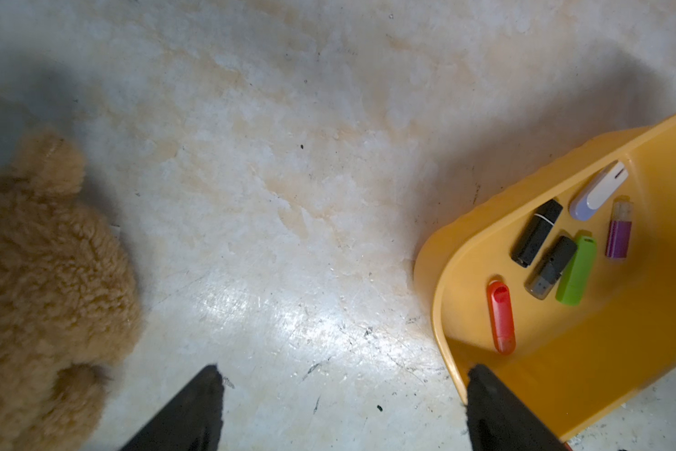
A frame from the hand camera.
Is the brown plush bear to the gripper's left or to its right? Answer in a sentence.
The lateral correction needed for the brown plush bear is to the left.

Should the jaws be shifted right to match up with the yellow storage box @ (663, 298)?
yes

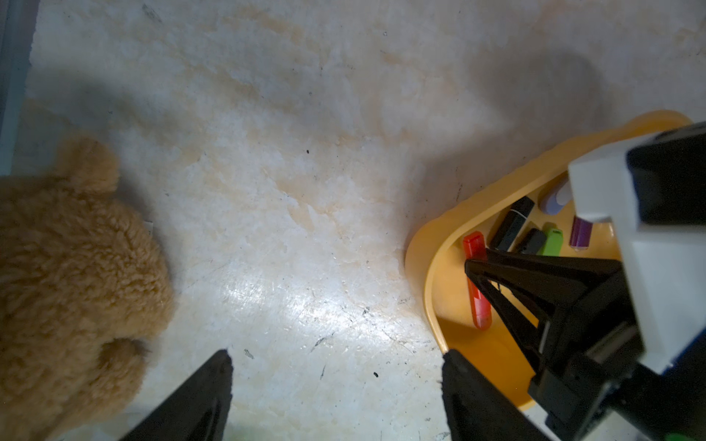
Is the brown plush bear to the gripper's left or to its right? Answer in a sentence.
The lateral correction needed for the brown plush bear is to the left.

